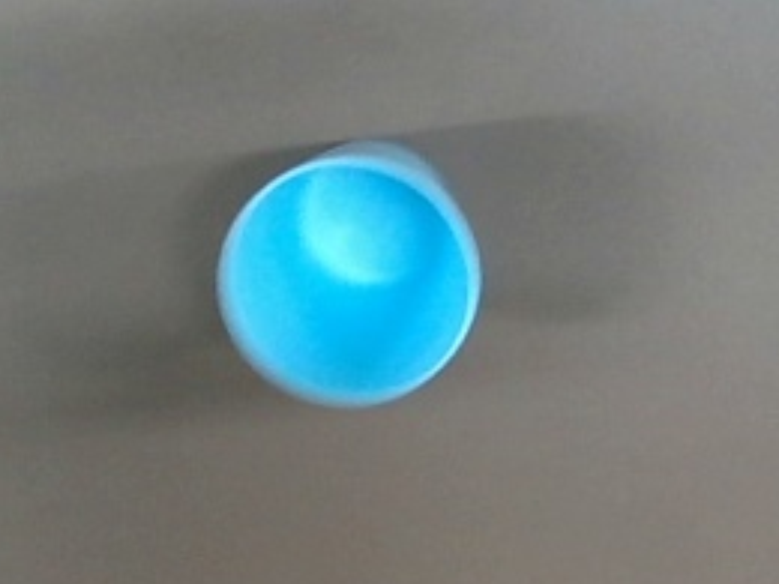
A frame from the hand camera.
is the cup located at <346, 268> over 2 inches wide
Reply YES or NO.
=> YES.
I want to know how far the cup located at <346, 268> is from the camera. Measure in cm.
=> It's 43.0 centimeters away.
